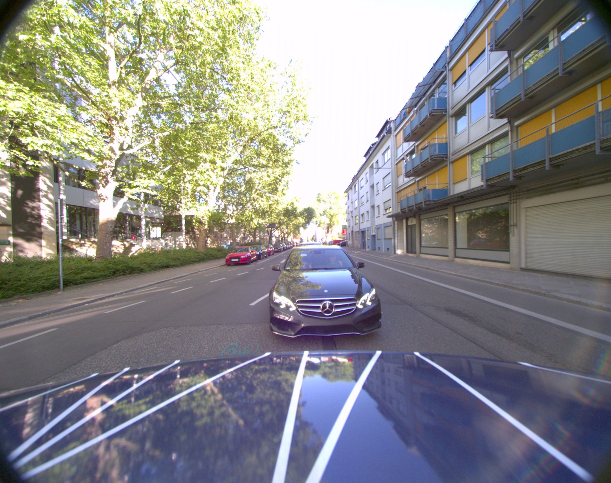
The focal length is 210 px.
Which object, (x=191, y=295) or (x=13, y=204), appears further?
(x=13, y=204)

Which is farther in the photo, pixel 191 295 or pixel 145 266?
pixel 145 266

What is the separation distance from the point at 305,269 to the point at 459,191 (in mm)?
11960

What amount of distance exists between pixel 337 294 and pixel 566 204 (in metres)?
9.47

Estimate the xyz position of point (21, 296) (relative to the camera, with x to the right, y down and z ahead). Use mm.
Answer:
(-8748, 1612, 6587)

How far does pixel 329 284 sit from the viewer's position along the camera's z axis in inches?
148

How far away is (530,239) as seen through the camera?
27.9ft

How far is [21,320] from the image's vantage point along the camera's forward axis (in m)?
5.25

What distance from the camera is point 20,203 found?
492 inches

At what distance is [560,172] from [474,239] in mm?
11579

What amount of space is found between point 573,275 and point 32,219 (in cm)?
2634

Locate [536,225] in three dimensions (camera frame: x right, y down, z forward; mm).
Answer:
(8879, -728, 8293)

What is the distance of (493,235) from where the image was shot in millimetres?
16742

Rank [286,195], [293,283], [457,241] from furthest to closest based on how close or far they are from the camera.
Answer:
[286,195] > [457,241] > [293,283]

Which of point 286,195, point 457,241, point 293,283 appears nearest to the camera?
point 293,283

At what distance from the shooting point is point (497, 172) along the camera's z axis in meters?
8.17

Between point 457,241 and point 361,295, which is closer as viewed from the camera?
point 361,295

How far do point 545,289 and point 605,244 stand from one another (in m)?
2.09

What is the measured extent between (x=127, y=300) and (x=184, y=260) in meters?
8.43

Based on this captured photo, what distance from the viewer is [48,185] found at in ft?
45.6

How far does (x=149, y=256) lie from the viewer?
13.5m

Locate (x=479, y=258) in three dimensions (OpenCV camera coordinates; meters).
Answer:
(8.91, 0.77, 11.09)

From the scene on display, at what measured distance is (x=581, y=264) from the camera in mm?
6913
